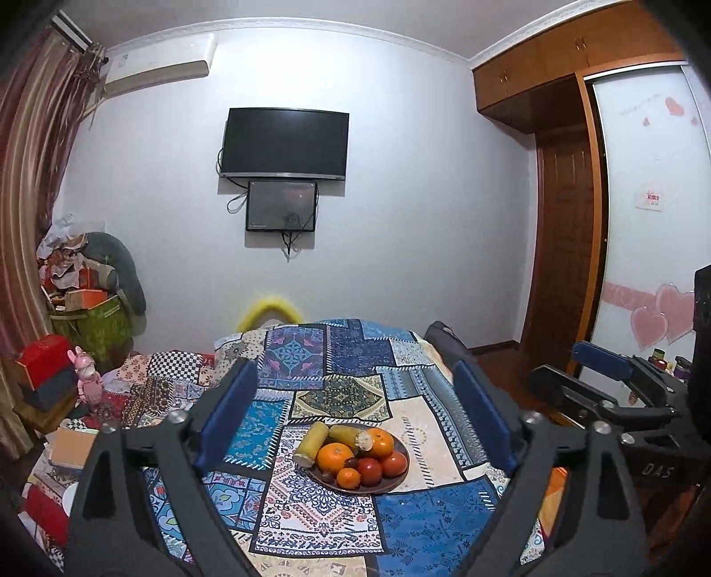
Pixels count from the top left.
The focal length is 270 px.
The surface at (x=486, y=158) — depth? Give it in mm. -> 1809 millimetres.
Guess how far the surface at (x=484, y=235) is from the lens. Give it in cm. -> 193.0 centimetres.
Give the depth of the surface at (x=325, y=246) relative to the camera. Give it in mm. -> 1624 millimetres.
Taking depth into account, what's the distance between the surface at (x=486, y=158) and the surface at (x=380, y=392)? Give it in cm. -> 196.4 centimetres.
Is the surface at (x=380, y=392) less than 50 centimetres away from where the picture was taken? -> No.
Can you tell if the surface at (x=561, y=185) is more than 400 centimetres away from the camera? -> No.
